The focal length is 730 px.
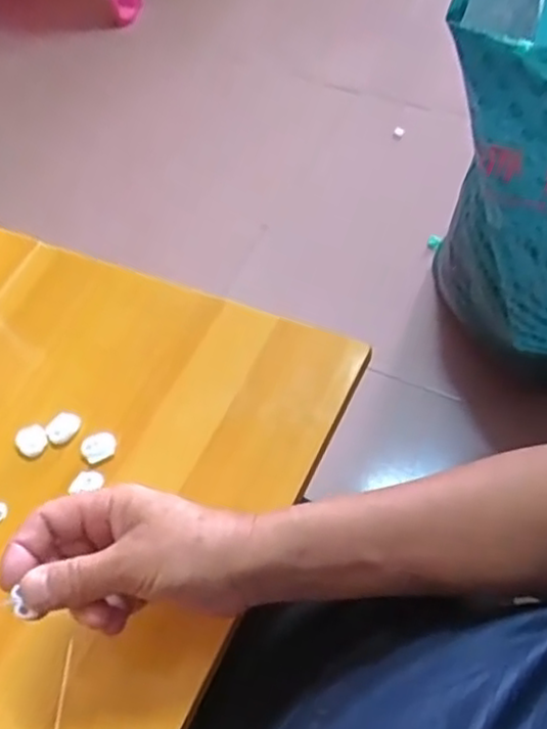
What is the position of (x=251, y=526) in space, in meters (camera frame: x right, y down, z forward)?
(-0.011, 0.088, 0.386)

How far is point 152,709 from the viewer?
1.378 feet

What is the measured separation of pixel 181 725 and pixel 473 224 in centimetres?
69.0

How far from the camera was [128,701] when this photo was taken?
42.5cm

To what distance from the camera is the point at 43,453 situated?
530mm

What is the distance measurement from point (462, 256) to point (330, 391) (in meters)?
0.496

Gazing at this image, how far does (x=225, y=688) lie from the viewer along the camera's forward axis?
0.445 metres

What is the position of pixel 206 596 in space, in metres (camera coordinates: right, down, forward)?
(-0.035, 0.124, 0.379)

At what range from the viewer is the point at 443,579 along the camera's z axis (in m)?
0.393

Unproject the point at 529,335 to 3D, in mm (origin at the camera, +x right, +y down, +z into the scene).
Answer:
(310, -32, 862)

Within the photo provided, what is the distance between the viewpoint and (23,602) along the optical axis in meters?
0.378

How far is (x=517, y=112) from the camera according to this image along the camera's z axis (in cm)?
64.0

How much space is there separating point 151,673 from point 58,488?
150mm

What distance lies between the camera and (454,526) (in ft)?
1.270

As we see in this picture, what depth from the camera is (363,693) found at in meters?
0.367
